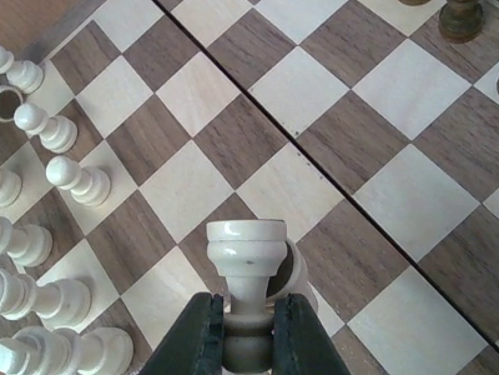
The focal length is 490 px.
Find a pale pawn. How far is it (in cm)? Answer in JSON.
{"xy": [59, 131], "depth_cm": 21.2}
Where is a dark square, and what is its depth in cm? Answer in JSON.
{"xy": [477, 143], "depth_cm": 16.3}
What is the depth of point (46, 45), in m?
0.25
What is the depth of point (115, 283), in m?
0.19
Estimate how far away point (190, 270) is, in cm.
18.0
